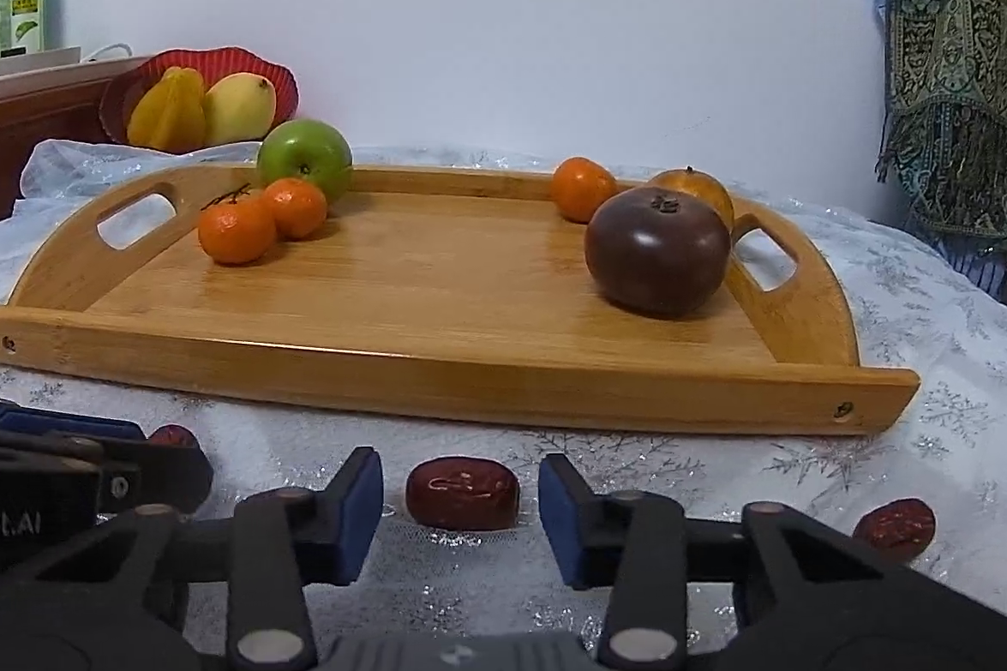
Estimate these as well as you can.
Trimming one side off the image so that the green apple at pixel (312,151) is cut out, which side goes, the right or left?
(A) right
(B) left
B
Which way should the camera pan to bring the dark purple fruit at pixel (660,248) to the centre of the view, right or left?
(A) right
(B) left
A
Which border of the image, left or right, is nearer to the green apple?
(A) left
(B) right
A
